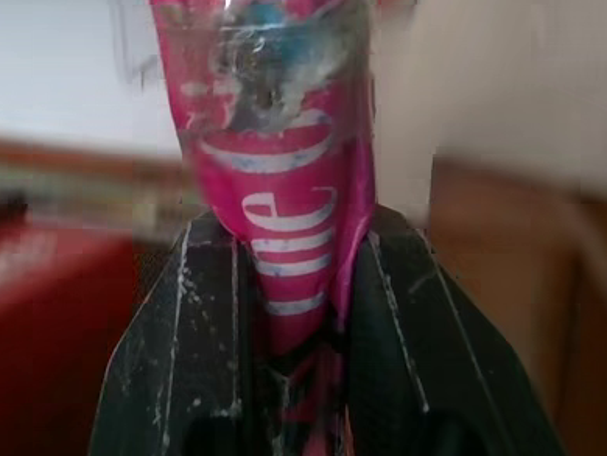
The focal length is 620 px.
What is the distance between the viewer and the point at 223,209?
0.237 ft

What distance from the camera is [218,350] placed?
6.1 cm

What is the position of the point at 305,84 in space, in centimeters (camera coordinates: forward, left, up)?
(6.4, 0.0, 1.5)

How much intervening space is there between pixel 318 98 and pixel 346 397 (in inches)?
1.61

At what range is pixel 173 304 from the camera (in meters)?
0.066

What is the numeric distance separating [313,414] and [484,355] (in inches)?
1.07

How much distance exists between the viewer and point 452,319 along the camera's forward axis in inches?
2.64

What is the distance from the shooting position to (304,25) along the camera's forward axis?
0.061 meters

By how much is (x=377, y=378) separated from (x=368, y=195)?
0.070 ft

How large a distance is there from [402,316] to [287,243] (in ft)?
0.051

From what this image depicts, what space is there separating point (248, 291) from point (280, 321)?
11 mm

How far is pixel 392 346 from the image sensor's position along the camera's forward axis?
65 millimetres

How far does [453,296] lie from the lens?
0.069 meters

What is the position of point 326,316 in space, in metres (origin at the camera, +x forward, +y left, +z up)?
(0.079, -0.003, -0.011)

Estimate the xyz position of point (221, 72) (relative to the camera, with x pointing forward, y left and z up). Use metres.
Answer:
(0.063, 0.009, 0.016)

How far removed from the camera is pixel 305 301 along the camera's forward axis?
7.6 cm

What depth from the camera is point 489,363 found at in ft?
0.213
